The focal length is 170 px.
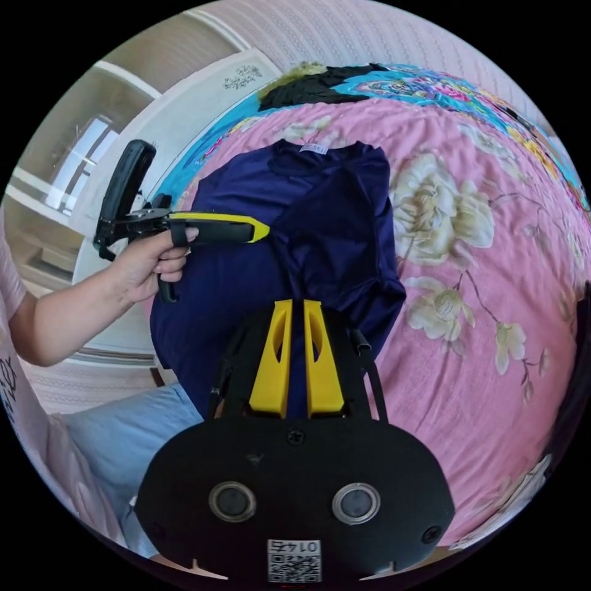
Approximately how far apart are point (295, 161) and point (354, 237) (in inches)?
8.15

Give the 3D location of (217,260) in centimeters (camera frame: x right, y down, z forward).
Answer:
(-12.7, -6.7, 26.0)

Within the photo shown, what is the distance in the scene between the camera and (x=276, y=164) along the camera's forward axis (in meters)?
0.270

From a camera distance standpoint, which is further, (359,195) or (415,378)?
(359,195)

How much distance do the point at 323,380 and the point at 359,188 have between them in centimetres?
22.5

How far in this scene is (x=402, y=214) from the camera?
0.168 meters

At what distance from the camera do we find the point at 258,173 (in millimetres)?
282

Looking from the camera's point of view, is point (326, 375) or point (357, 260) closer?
point (326, 375)

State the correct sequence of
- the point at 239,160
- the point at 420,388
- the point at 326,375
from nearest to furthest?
1. the point at 326,375
2. the point at 420,388
3. the point at 239,160

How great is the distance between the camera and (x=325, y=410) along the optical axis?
2.25 inches

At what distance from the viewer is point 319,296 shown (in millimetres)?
177

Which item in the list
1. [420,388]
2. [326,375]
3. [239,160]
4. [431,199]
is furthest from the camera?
[239,160]

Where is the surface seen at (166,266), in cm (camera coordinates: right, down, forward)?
(-14.8, -4.0, 16.5)

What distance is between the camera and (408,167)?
16.8 centimetres

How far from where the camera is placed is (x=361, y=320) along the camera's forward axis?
0.149 meters

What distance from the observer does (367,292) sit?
0.506 feet

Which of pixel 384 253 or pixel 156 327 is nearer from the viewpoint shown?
pixel 384 253

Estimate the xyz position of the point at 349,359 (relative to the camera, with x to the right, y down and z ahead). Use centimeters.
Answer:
(2.5, 2.7, 7.6)

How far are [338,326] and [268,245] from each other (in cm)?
17.3

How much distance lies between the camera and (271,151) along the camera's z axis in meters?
0.286

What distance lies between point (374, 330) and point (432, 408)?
0.095m

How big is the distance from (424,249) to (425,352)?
105mm
